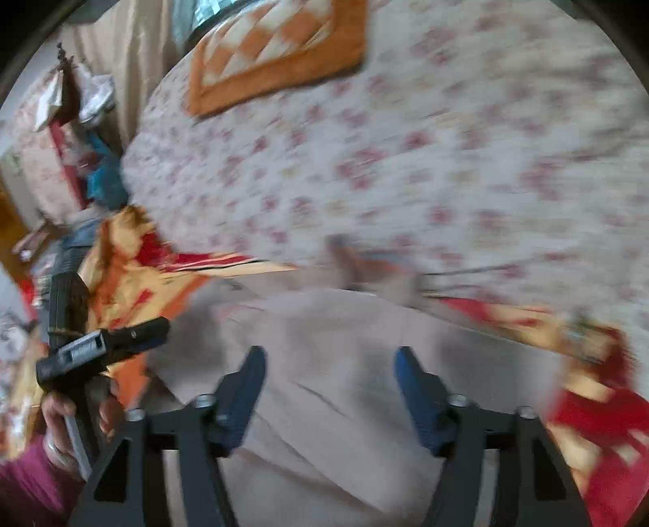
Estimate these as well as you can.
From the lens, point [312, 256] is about 335 millimeters away.
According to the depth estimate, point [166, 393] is 247 millimeters from the camera.
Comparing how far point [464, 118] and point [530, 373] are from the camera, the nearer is point [530, 373].
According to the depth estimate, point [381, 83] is 240 millimeters from the camera.
